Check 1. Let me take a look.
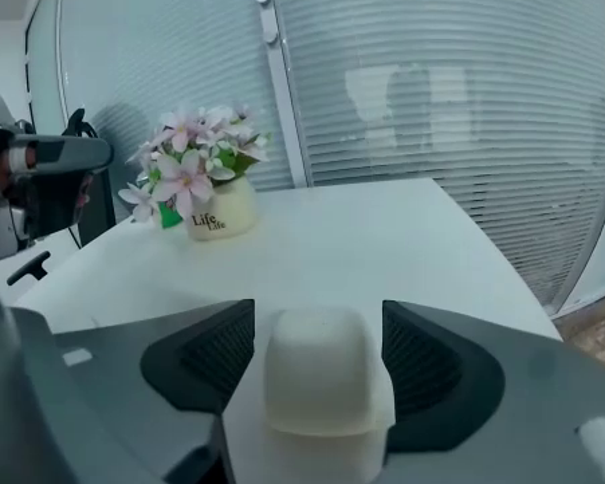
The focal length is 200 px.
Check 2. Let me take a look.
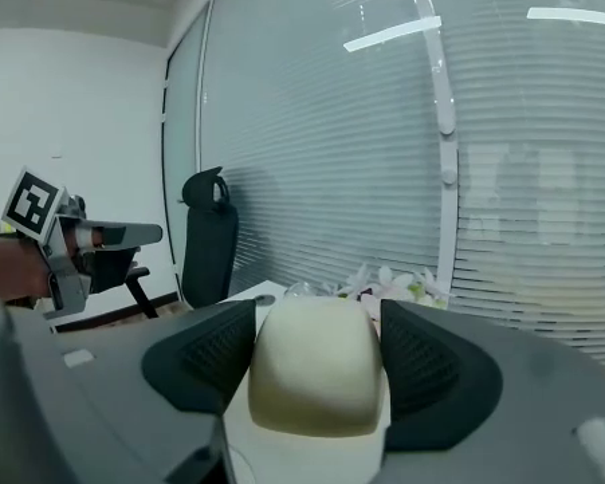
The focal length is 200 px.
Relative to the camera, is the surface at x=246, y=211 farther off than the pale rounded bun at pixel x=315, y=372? yep
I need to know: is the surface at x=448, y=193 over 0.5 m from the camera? nope
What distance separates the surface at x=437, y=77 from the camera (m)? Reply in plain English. Estimated at 0.264 m.
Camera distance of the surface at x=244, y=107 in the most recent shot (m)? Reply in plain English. Estimated at 0.664 m.
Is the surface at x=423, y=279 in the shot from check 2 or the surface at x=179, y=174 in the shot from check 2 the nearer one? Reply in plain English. The surface at x=423, y=279 in the shot from check 2 is in front.
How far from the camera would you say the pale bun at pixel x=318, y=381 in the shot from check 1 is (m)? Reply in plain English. I'd estimate 0.112 m.
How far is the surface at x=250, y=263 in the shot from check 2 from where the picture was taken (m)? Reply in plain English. I'd estimate 0.865 m.
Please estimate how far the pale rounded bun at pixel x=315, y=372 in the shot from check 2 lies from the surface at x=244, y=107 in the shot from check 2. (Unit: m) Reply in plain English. Around 0.845 m, point to point.
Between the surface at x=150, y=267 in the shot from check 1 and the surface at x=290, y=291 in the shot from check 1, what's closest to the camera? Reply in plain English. The surface at x=290, y=291 in the shot from check 1 is closer.
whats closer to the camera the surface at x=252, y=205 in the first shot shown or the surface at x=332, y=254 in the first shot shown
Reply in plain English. Should be the surface at x=332, y=254 in the first shot shown.
